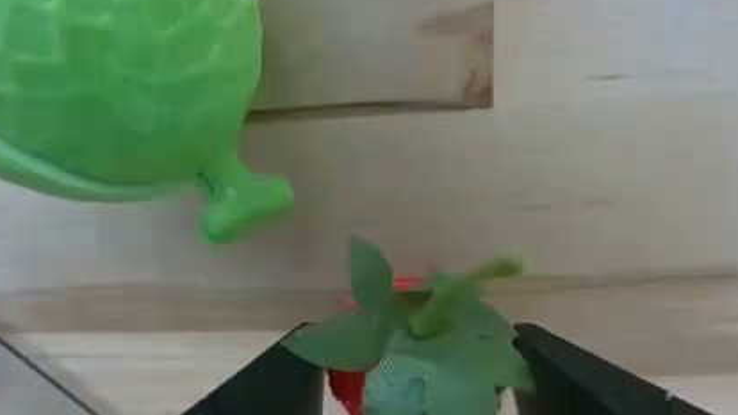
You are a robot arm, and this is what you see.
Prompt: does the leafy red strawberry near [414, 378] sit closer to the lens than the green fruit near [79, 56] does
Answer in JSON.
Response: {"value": false}

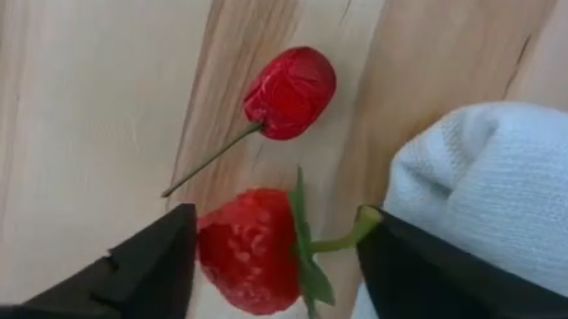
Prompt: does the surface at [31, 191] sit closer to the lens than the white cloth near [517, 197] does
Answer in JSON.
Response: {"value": false}

